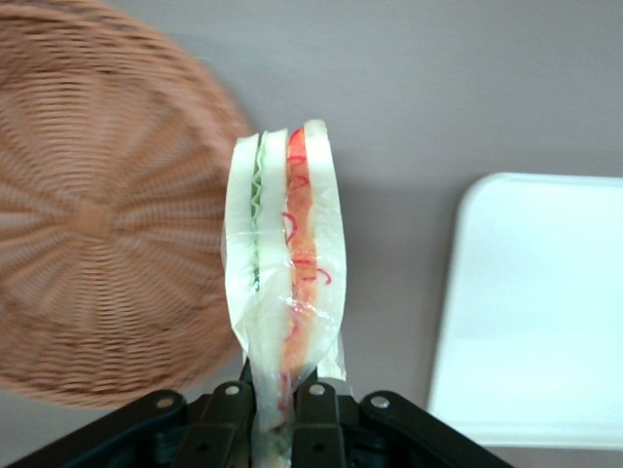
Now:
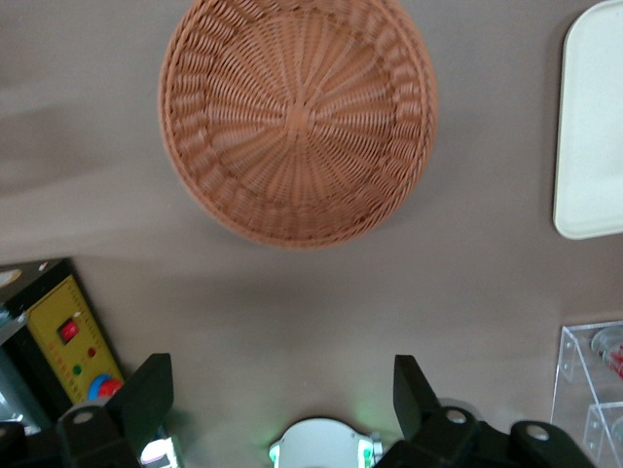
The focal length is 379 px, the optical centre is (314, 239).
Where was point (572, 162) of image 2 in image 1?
[457, 349]
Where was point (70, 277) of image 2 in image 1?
out of view
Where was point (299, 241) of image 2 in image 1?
[57, 393]
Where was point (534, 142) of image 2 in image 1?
[415, 315]
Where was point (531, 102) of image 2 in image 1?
[414, 267]
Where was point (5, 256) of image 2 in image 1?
out of view
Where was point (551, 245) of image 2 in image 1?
hidden
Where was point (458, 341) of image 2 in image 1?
out of view
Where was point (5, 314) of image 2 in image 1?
out of view
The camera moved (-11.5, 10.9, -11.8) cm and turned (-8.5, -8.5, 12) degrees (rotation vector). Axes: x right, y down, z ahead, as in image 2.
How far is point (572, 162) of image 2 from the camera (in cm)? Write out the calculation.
Same point in image 1: (457, 349)
Lens distortion: small
With the camera's turn undone = (457, 349) rotated by (8.5, 8.5, -12) degrees = (536, 257)
Shift in y = 257 − 162 = 95 px
Pixels from centre = 257 − 239 = 18 px
Depth = (focal length × move down − pixels from centre × move ahead) / shift = (379 × 10.9 − 18 × (-11.8)) / 95 = (4131.1 − (-212.4)) / 95 = 4343.5 / 95 = 45.7 cm
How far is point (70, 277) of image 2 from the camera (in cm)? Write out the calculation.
Same point in image 1: out of view, so can't triangulate
Depth by eye ≈ 53.7 cm
